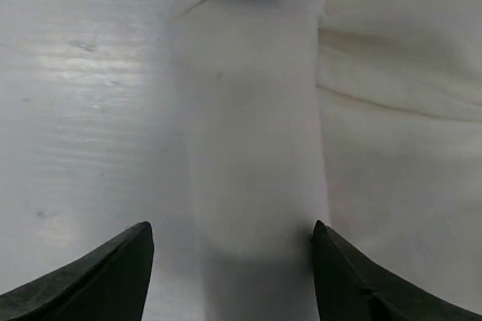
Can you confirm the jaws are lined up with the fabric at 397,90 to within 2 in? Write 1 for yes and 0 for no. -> 0
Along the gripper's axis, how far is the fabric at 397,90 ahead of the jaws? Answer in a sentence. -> The fabric at 397,90 lies ahead of the gripper tips, along the gripper axis, by 0.064 m.
